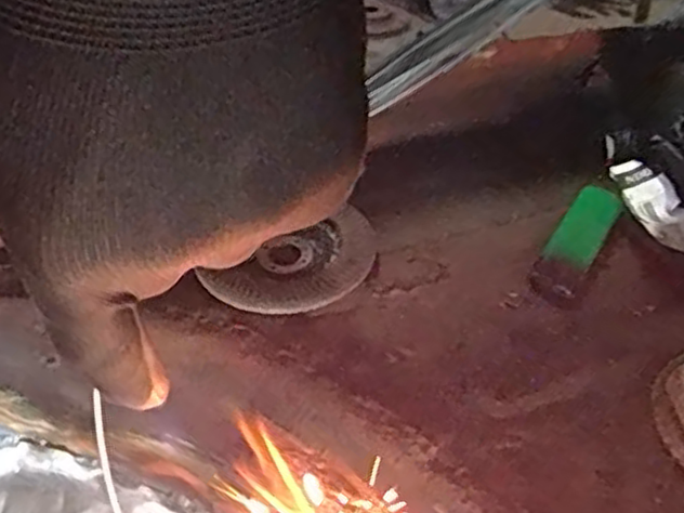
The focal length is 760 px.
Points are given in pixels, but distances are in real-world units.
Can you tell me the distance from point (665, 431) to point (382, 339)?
11.9 cm

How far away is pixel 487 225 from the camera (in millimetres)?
399

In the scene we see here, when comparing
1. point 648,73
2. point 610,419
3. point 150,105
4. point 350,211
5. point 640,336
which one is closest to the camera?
point 150,105

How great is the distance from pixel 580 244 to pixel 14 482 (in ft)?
1.056

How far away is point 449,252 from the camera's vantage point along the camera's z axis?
381 millimetres

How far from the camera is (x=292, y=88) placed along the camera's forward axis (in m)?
0.170

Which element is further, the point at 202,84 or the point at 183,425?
the point at 183,425

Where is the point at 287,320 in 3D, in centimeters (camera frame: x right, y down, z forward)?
(-2.5, 2.9, 34.2)

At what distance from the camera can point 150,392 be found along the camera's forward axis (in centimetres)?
23.5

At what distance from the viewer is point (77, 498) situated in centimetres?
39.8

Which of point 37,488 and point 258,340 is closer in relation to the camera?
point 258,340

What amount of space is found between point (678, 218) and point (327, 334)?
0.171m

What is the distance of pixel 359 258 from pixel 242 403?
87 millimetres

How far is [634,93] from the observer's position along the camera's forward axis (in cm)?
44.9

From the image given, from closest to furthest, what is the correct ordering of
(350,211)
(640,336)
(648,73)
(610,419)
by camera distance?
(610,419)
(640,336)
(350,211)
(648,73)

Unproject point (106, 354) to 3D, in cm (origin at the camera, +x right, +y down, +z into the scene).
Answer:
(-6.4, 2.7, 20.5)

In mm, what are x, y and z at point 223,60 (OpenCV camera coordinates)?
(-25, -41, 159)

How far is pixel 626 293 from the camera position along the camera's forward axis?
36.3cm

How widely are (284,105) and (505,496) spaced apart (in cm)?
18.2

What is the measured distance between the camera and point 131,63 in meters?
0.152

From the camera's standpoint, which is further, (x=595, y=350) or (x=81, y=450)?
(x=81, y=450)

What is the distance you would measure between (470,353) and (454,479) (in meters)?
0.064

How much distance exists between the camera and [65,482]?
0.400 m
